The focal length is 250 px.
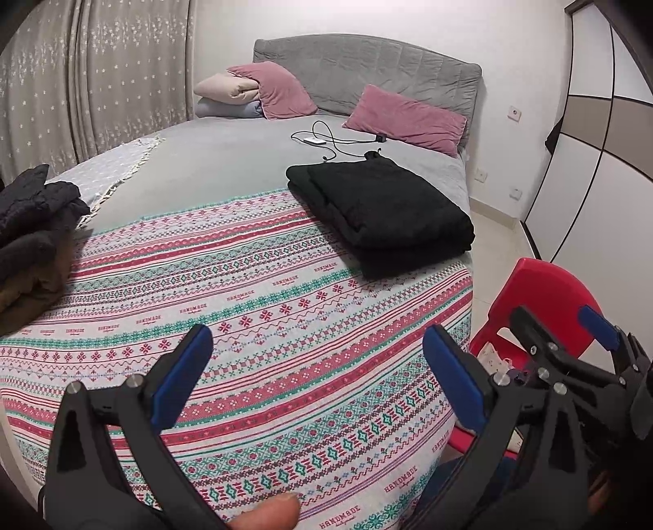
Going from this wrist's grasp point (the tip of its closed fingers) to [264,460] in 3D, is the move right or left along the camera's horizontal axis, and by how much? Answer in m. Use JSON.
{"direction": "left", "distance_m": 0.054}

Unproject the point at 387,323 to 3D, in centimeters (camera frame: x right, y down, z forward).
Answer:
(10.1, 9.8, 34.4)

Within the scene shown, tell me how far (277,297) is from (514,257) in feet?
5.252

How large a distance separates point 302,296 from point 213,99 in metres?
1.654

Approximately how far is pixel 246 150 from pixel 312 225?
582mm

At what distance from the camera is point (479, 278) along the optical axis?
1067 mm

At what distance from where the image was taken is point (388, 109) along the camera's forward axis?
1.284 m

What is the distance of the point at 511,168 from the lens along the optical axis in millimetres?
1332

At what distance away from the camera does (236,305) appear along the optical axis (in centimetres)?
33.8

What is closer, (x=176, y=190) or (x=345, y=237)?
(x=345, y=237)

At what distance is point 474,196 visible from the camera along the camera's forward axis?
1587 mm

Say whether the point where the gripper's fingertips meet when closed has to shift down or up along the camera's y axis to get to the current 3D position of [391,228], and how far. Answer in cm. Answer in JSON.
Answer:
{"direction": "up", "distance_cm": 7.8}

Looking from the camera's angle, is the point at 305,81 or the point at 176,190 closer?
the point at 176,190

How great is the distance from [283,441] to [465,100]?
1.847 meters

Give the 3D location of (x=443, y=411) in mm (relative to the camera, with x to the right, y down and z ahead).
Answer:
(157, 195, 239)

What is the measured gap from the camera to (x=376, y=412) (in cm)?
24.1

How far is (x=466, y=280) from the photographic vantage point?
436 millimetres

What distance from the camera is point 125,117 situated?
1464 millimetres

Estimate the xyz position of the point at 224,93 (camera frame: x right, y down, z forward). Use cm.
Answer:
(-59.1, -103.0, 126.1)

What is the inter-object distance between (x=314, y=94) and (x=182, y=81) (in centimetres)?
150.8

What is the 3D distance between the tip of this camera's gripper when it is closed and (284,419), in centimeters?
17.5

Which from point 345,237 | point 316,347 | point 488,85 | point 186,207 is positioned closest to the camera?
point 316,347

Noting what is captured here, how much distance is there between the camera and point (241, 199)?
0.576 meters

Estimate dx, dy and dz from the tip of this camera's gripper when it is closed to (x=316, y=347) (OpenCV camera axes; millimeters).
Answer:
(-1, 81, 174)

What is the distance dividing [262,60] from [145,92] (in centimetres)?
113.9

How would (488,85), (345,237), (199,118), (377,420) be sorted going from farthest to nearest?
1. (199,118)
2. (488,85)
3. (345,237)
4. (377,420)

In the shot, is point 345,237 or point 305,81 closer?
point 345,237
